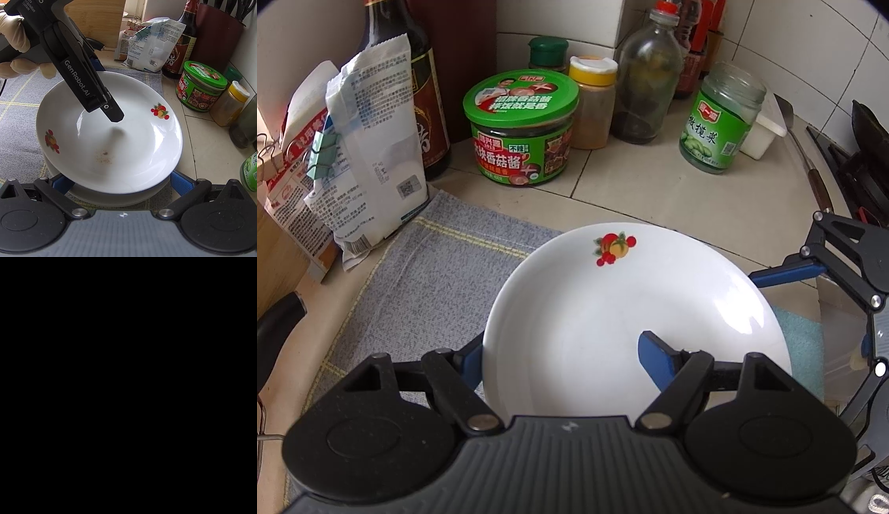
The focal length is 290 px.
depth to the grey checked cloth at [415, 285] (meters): 0.207
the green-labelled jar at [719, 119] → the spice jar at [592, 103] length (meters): 0.133
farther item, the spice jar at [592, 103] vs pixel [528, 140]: spice jar at [592, 103]
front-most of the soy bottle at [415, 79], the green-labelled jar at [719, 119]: soy bottle
